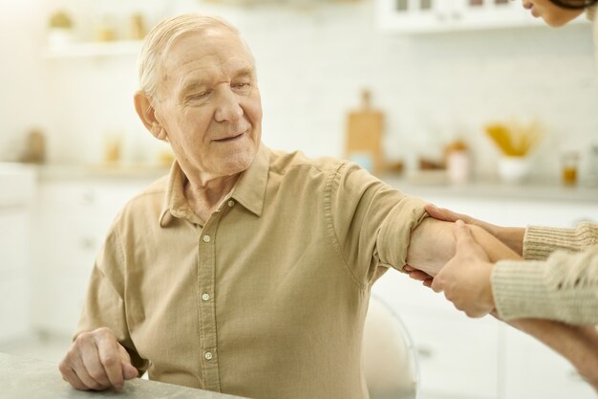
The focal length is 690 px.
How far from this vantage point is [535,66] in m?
3.57

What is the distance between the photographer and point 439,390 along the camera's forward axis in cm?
319

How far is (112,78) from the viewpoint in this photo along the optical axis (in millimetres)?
4824

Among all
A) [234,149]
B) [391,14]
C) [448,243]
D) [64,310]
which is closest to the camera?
[448,243]

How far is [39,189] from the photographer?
4.23 m

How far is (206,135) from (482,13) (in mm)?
2336

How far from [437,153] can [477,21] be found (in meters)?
0.80

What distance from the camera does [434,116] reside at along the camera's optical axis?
3826 millimetres

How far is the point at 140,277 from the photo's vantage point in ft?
4.80

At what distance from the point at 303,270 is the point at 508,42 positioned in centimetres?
271

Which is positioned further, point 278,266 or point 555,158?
point 555,158

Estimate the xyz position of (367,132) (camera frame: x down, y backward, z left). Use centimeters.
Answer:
(-38, -394, -39)

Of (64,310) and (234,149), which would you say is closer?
(234,149)

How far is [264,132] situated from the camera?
434 centimetres

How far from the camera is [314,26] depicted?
4.09 metres

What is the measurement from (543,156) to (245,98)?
260 cm

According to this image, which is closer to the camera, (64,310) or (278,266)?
(278,266)

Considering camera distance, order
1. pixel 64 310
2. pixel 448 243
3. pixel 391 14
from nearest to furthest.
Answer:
pixel 448 243 → pixel 391 14 → pixel 64 310

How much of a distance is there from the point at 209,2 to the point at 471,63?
158cm

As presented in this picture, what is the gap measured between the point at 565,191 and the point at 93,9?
3.48m

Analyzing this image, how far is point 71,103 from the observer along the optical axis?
198 inches

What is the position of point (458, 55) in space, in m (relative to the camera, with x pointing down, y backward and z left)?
(-0.78, -3.74, -0.86)

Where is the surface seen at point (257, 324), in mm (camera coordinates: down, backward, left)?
(238, -1307, 79)
